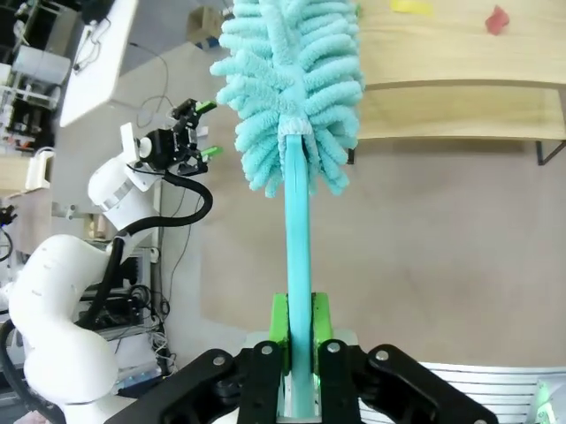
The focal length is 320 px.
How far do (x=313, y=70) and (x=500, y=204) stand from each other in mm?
546

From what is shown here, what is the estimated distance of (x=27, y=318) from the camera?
33.8 centimetres

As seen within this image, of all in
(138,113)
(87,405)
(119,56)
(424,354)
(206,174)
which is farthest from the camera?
(138,113)

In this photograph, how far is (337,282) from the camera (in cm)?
64.6

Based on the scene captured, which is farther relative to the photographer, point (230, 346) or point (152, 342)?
point (152, 342)

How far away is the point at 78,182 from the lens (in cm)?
288.8

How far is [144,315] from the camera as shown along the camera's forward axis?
2040 mm

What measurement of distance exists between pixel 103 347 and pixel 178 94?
218.8 centimetres

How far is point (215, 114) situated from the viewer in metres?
0.826

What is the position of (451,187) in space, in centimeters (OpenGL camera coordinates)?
(31.9, 5.9, -54.2)

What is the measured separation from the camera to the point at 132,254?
6.518 ft

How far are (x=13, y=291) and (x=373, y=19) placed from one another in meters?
0.598

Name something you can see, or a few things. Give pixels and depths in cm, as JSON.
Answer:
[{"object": "fluffy duster", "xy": [291, 88], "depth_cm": 11.3}]

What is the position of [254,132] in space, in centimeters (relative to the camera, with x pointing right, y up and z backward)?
(-1.1, 3.4, -12.0)

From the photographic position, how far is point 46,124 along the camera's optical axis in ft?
11.823

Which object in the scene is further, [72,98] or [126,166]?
[72,98]

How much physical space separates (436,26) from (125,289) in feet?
7.147

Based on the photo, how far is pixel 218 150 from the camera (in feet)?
1.863
